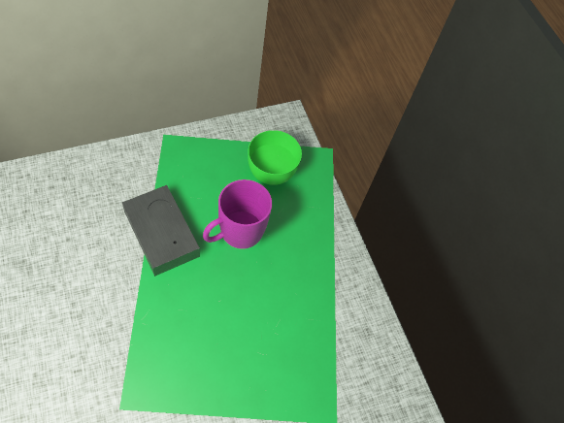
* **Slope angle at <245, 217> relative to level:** 2 deg
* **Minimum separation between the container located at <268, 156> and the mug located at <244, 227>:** 2.3 in
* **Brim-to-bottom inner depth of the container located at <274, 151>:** 1.5 in
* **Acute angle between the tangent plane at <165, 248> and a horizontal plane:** 0 deg
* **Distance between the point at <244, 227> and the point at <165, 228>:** 5.7 in
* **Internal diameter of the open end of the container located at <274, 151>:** 3.8 in
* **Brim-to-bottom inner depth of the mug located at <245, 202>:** 3.7 in
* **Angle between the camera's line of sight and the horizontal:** 60 deg
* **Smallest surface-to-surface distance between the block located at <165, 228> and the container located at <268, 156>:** 6.1 in
